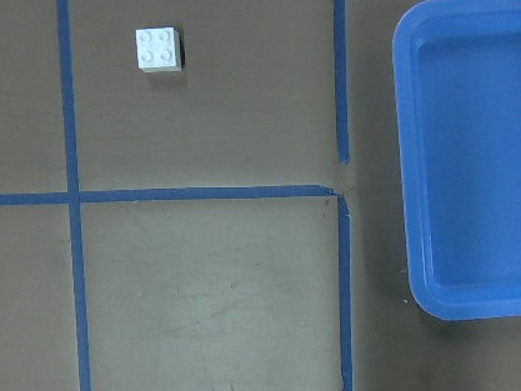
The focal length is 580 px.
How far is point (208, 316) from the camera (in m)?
0.527
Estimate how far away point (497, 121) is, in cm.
50.7
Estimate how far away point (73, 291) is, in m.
0.527
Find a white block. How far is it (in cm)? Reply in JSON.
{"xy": [160, 43], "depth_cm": 49.2}
